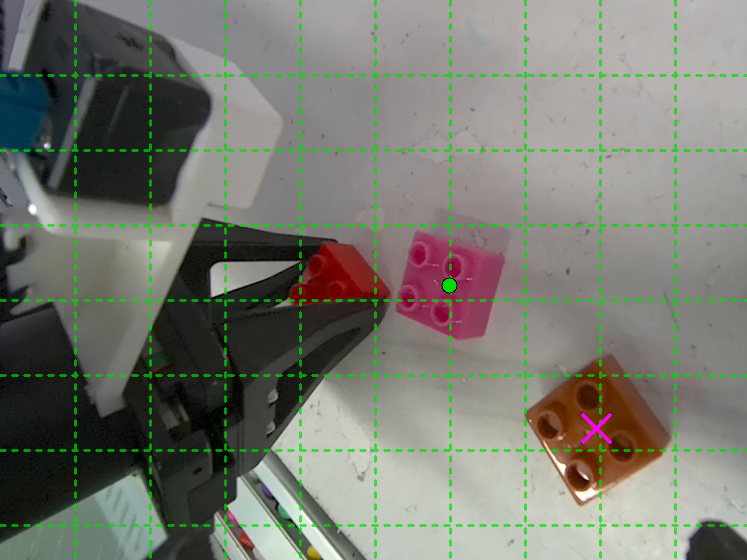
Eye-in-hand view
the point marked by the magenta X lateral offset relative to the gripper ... 4.7 cm to the right
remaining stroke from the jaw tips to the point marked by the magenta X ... 5.9 cm
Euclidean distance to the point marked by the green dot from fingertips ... 10.5 cm
